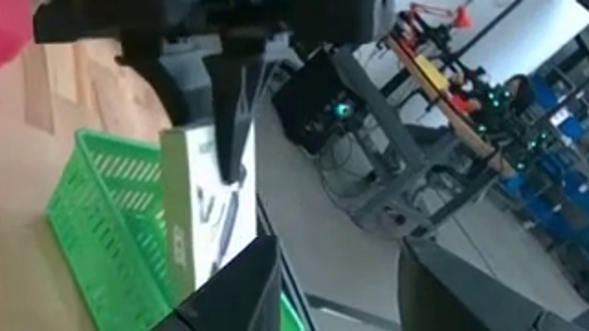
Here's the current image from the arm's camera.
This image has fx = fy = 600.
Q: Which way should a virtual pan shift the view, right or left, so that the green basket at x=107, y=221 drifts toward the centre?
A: left
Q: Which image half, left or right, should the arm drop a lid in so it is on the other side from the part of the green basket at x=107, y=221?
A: right
